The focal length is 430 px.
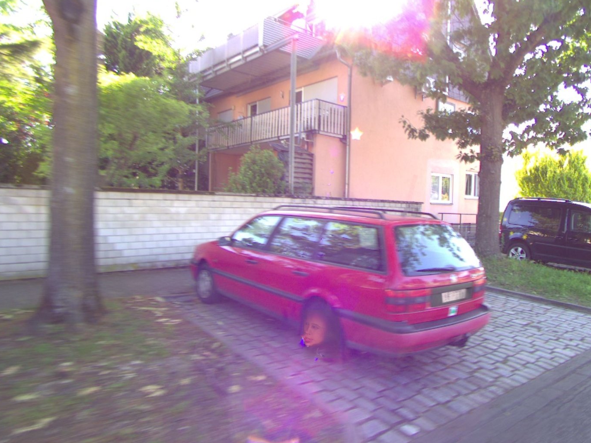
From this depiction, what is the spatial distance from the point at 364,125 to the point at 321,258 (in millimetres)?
11993

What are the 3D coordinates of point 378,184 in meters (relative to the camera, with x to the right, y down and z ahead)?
(3.15, -1.36, 16.09)

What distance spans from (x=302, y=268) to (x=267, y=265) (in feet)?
2.16

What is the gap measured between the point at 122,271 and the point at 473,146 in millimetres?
8863

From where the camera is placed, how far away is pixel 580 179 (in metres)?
20.6

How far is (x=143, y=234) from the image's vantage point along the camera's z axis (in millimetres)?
8076

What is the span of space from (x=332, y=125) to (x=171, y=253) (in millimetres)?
8221

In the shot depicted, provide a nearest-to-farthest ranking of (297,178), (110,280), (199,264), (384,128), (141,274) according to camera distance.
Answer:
(199,264) → (110,280) → (141,274) → (297,178) → (384,128)

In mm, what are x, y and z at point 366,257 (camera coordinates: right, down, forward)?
(657, 316, 3911)

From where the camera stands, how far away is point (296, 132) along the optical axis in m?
15.2

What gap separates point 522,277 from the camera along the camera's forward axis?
8220mm

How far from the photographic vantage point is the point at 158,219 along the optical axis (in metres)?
8.23

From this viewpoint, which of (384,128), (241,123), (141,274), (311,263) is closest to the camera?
(311,263)

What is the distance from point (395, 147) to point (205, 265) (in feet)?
39.4

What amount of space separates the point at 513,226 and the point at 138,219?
959cm

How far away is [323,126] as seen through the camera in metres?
14.5

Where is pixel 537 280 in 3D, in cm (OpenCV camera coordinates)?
(469, 109, 804)

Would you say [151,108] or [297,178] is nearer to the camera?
[151,108]

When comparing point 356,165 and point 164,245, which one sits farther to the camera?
point 356,165

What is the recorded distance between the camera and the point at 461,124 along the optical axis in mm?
9714

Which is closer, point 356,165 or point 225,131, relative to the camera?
point 356,165

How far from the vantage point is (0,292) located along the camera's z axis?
611cm

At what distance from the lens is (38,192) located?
17436 millimetres
